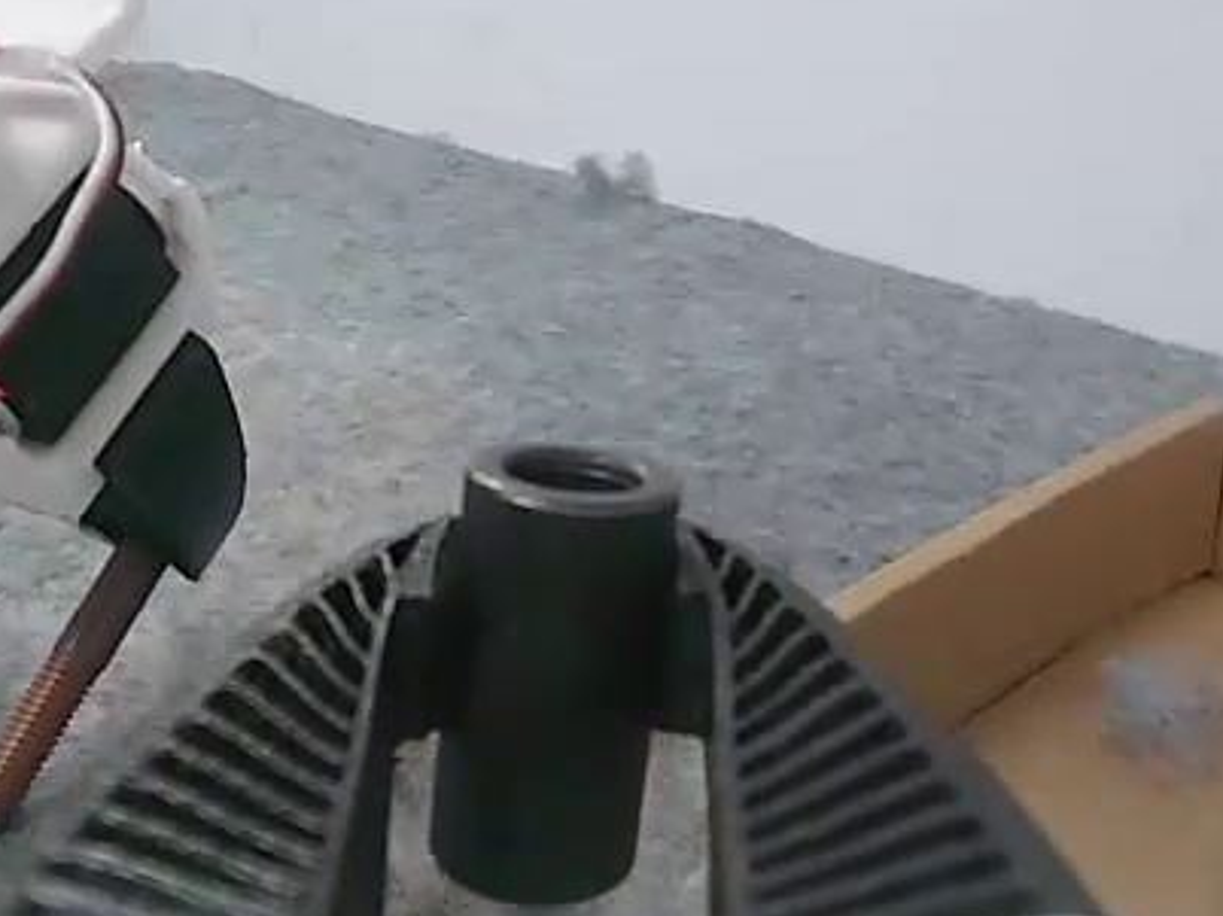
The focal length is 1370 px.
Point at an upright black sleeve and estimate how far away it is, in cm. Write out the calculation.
Location: (549, 674)
Edge pixels: (548, 902), (560, 446)
Size in pixels = √((560 - 548)² + (902 - 446)²) = 456 px
Real size ≈ 3.9 cm
Depth = focal length × real size / size in pixels = 1370 × 3.9 / 456 = 11.7 cm
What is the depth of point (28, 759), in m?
0.22
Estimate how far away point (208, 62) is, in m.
0.69
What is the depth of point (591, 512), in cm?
11.3
